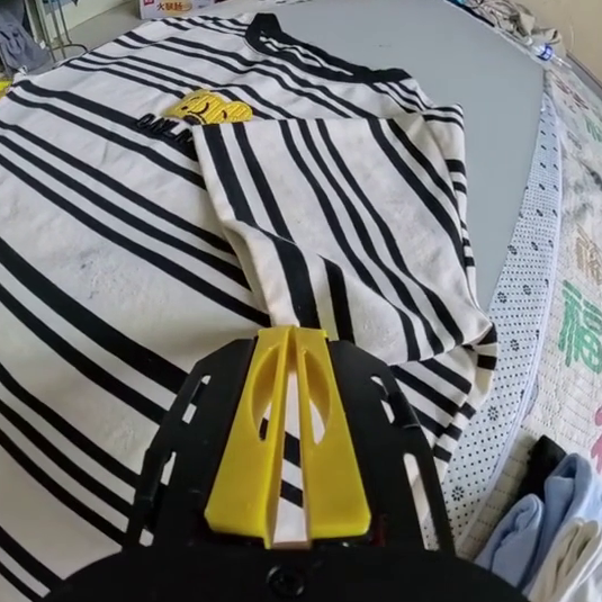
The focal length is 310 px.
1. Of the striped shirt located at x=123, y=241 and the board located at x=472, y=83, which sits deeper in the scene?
The board is deeper.
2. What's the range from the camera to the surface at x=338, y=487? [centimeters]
Close to 6.0 cm.
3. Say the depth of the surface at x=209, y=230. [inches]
Its depth is about 8.0 in.
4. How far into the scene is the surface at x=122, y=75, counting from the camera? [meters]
Its depth is about 0.256 m.
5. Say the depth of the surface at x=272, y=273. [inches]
About 7.2 in.
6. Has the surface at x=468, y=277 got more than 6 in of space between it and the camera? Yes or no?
Yes
